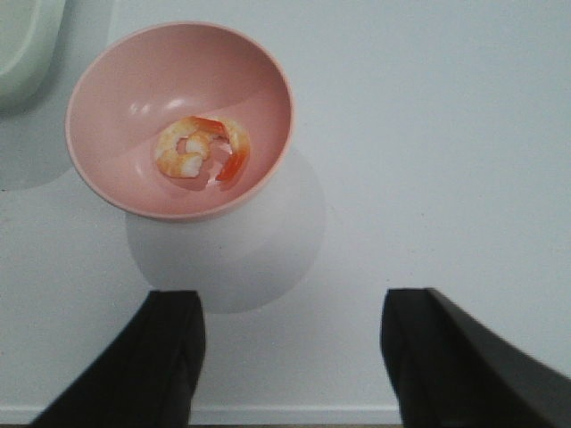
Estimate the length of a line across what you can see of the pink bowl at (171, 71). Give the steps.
Physical span ~ 13.3 cm
Edges: (65, 120), (292, 120)
Span in pixels = 292 - 65 = 227 px
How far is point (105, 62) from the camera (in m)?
0.277
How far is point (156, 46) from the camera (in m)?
0.290
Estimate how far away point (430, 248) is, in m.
0.301
